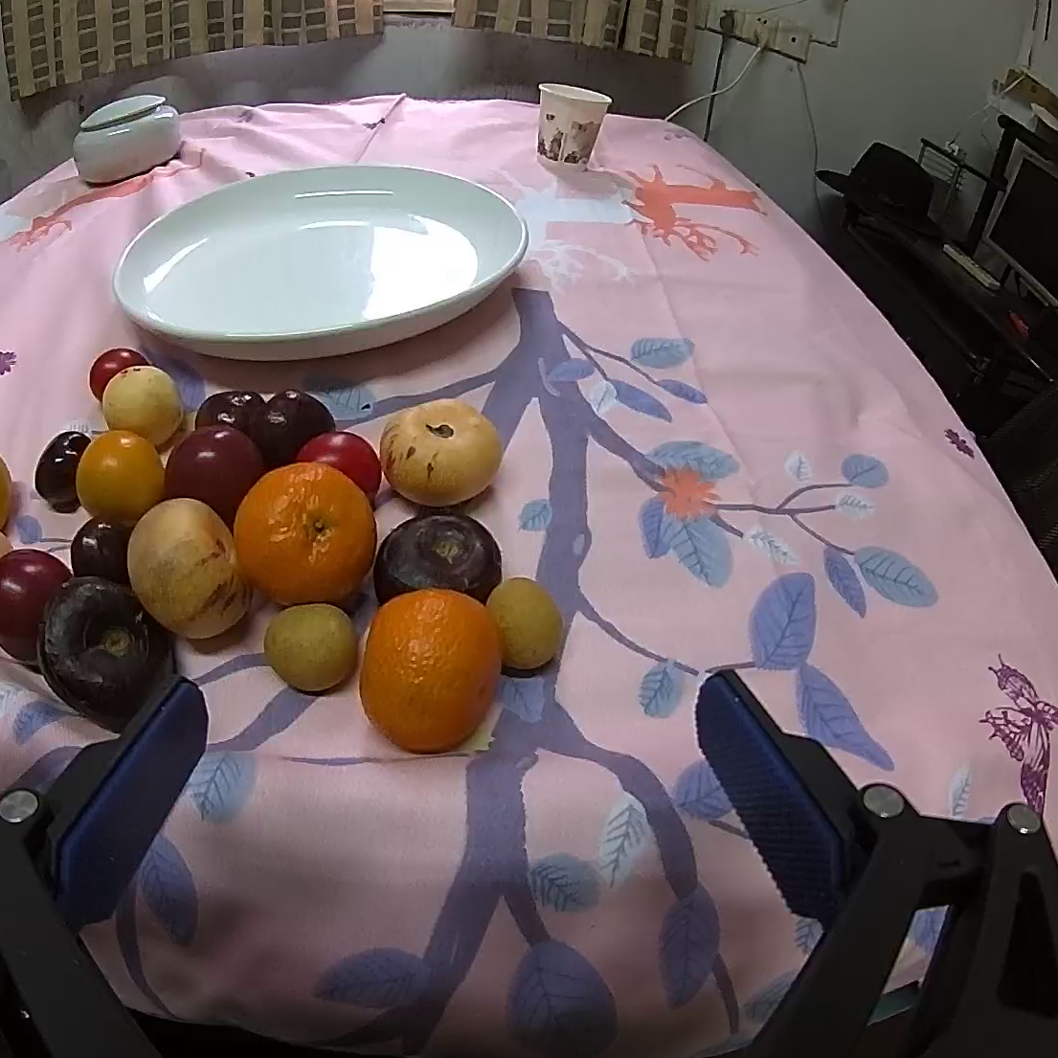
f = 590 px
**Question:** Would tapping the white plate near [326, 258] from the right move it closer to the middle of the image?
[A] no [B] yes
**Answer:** [A] no

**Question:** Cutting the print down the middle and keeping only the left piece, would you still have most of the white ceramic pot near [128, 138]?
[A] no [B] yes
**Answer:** [B] yes

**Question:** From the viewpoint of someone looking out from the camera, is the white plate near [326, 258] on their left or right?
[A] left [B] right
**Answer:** [A] left

